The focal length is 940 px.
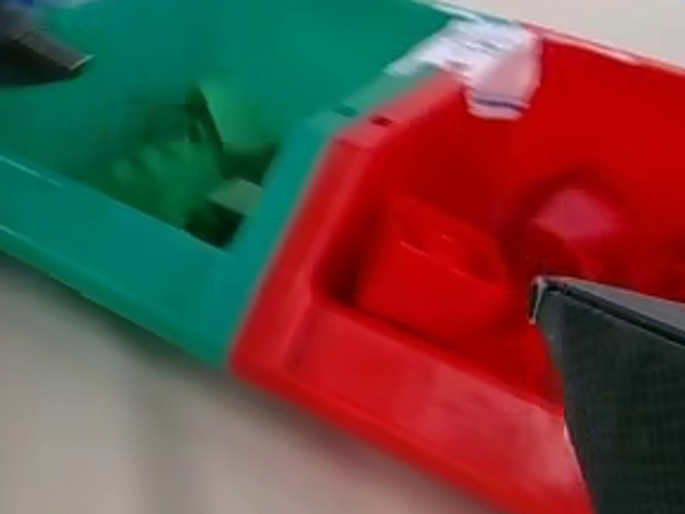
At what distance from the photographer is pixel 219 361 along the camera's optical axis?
0.243 meters

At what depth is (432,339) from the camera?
0.242m

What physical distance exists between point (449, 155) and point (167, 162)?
0.343 ft

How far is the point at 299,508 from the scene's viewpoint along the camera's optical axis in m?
0.235

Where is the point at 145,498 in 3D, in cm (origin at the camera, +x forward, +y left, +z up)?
(23.0, 4.9, -6.0)

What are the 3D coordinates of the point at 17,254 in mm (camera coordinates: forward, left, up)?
(266, 95, 1)

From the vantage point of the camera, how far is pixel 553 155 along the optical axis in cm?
33.9

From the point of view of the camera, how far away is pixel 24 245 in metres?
0.263

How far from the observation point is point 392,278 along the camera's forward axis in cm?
23.9

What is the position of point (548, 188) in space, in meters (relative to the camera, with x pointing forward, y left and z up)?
(0.332, -0.067, 0.023)

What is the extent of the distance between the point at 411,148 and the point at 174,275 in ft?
0.247

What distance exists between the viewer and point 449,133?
0.950 feet

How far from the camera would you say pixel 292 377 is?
0.777ft

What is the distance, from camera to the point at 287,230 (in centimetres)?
24.5

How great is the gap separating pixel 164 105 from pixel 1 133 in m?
0.078

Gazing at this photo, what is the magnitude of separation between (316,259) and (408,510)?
0.067 m

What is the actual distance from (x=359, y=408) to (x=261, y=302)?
36 mm
